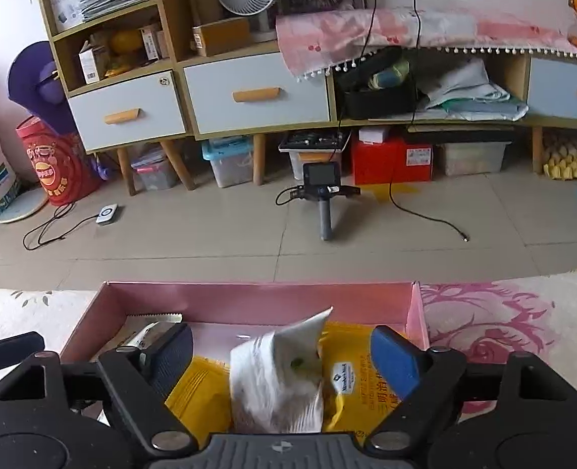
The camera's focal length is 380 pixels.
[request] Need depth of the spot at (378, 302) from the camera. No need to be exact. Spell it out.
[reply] twenty-six centimetres
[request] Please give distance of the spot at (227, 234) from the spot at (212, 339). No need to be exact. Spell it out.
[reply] sixty-eight centimetres
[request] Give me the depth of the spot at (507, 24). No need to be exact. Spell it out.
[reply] seventy-six centimetres
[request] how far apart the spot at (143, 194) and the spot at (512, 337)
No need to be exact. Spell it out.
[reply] one hundred seventeen centimetres
